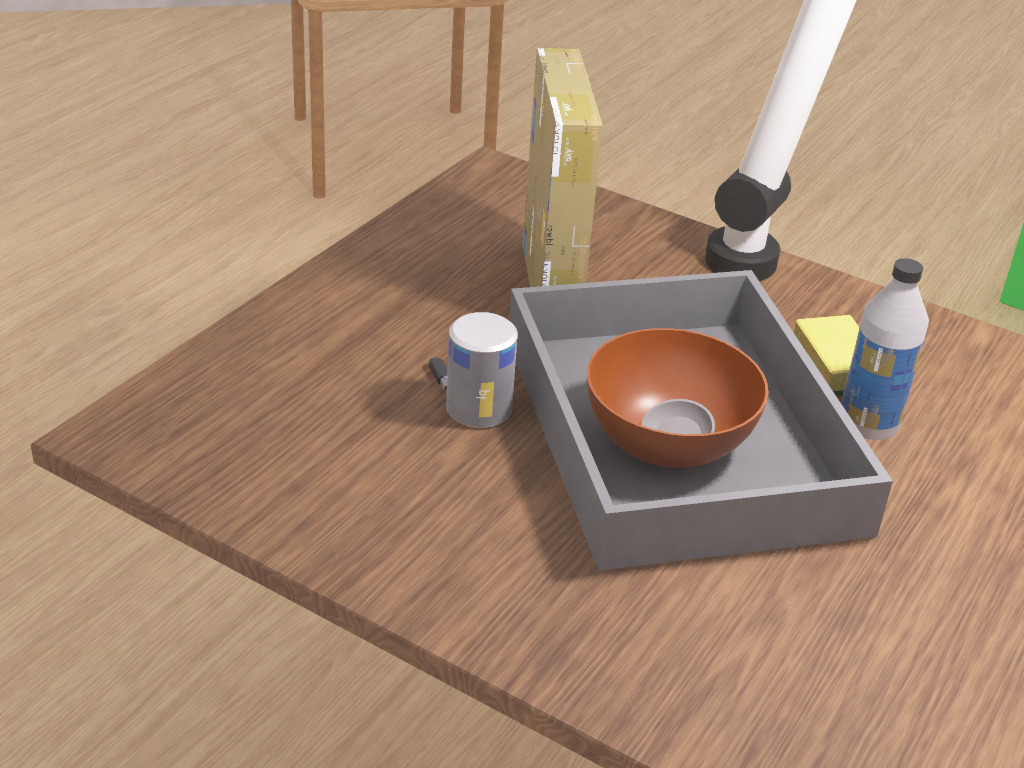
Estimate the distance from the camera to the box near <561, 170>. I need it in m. 1.64 metres
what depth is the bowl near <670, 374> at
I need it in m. 1.66 metres
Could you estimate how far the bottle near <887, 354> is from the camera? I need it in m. 1.57 metres
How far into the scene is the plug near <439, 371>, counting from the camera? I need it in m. 1.68 metres
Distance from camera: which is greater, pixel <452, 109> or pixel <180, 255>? pixel <452, 109>
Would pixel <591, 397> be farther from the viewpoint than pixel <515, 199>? no
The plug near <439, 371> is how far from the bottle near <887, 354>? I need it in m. 0.50 metres
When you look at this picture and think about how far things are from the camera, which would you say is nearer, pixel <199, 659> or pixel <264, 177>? pixel <199, 659>
